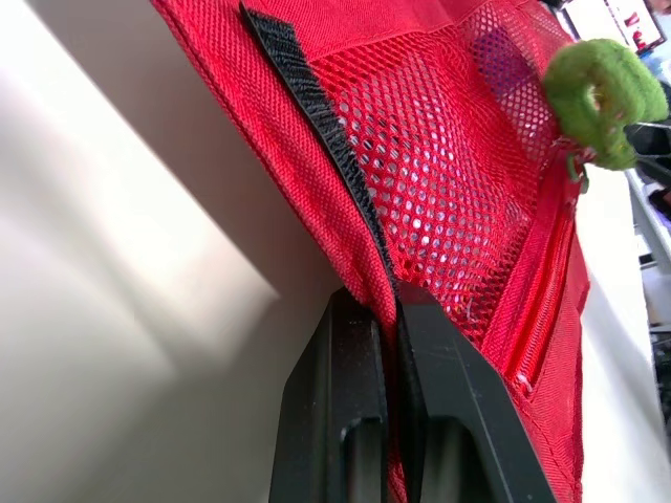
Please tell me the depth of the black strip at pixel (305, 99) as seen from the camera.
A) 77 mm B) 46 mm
A) 77 mm
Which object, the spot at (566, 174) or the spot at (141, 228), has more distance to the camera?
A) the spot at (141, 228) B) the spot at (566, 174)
B) the spot at (566, 174)
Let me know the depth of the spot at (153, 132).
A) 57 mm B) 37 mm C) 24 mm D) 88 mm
D) 88 mm
